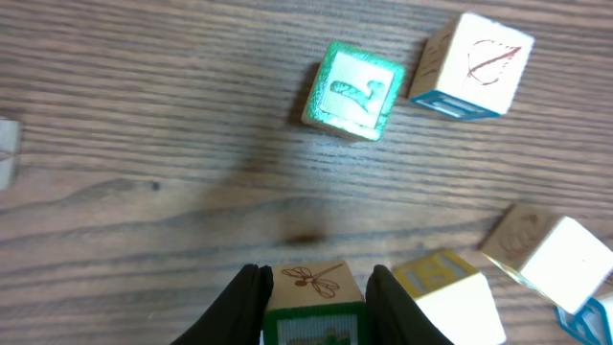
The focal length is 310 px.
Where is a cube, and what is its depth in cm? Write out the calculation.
Location: (473, 60)
Edges: (453, 116), (489, 19)
Apparent size = √((489 − 453)² + (116 − 19)²) = 103 px
Real size ≈ 3.9 cm
Depth = focal length × real size ÷ apparent size = 310 × 3.9 ÷ 103 = 11.7 cm
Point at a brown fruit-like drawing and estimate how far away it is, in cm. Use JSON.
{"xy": [324, 286], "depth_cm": 9.4}
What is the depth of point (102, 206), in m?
0.142
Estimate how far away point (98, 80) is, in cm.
13.7
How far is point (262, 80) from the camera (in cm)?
14.1
